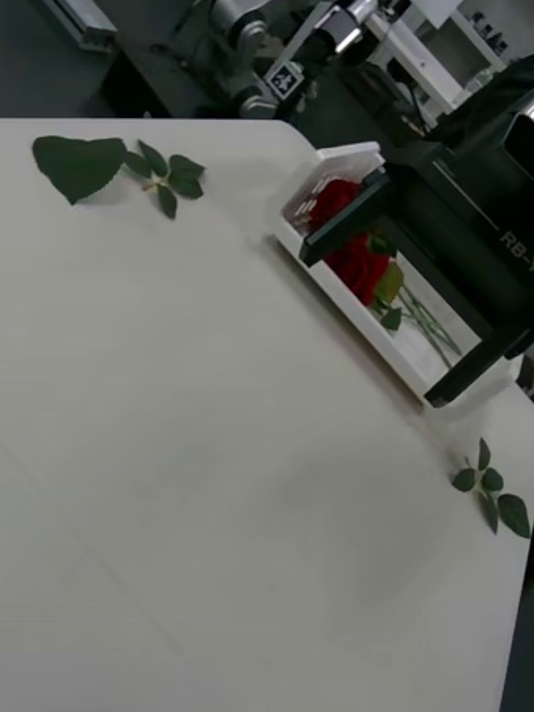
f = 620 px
Question: How much is the distance from the red flowers at column 359, row 271 to the spot at pixel column 408, row 404 (cm)?
Answer: 17.9 cm

Question: Could you tell me how far apart the spot at pixel column 448, row 79 and the spot at pixel column 446, row 323 really are (cm)?
Answer: 265.6 cm

Question: Measure how far the spot at pixel column 19, row 613 and the spot at pixel column 103, row 237 are from each other. (in cm)
Answer: 36.4 cm

Question: Has the spot at pixel column 103, row 237 got more than 150 cm of space between it and the camera?
Answer: No

